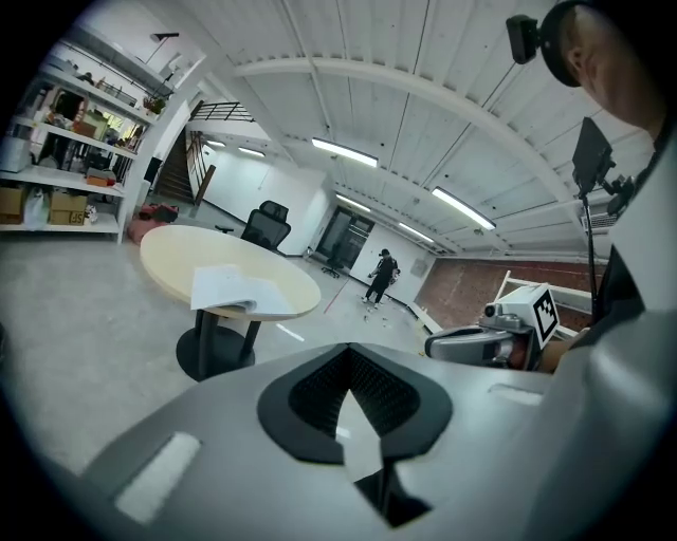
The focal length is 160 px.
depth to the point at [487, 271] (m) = 3.13
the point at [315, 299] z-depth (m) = 0.82
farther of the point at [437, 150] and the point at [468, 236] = point at [468, 236]
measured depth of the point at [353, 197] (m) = 4.95
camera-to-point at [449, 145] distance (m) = 1.52
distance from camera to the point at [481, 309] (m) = 2.80
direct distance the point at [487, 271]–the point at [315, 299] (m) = 4.36
